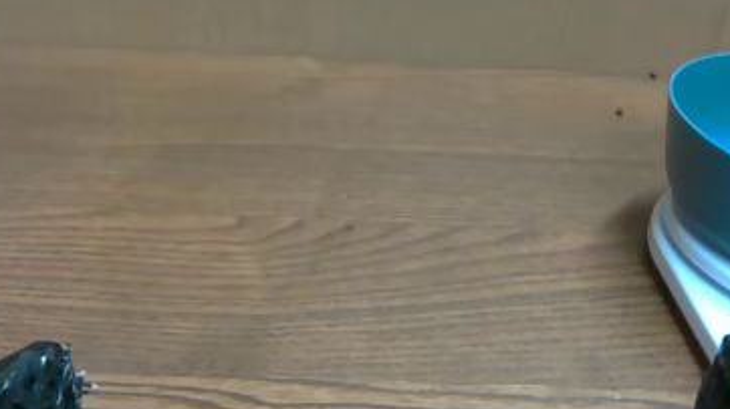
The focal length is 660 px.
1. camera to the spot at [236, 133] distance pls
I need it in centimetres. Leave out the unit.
48.2
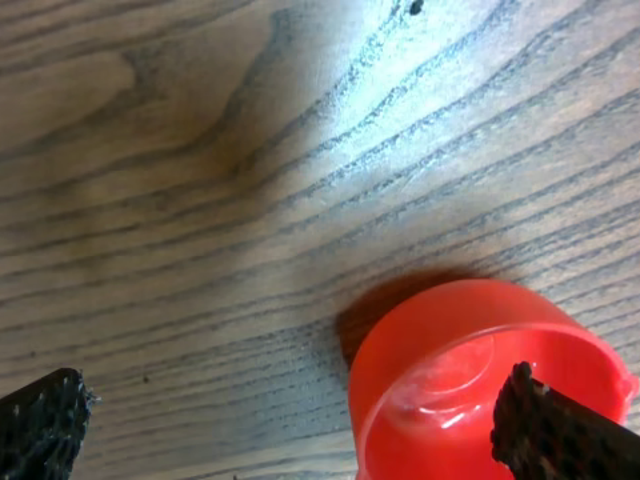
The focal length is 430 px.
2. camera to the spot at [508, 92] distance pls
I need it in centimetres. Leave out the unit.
10.8
